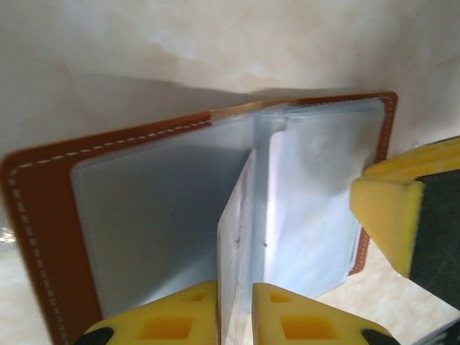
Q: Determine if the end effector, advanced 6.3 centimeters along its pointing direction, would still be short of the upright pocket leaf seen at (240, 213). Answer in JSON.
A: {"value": false}
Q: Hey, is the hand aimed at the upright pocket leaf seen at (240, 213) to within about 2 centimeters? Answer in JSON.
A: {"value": true}
